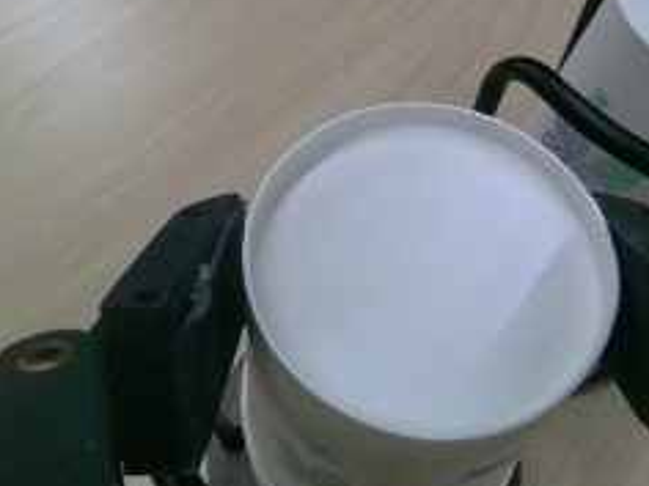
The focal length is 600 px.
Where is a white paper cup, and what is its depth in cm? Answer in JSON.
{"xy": [430, 253], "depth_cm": 8.6}
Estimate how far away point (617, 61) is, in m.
0.14
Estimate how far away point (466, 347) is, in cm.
7.8
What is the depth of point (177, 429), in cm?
7.1
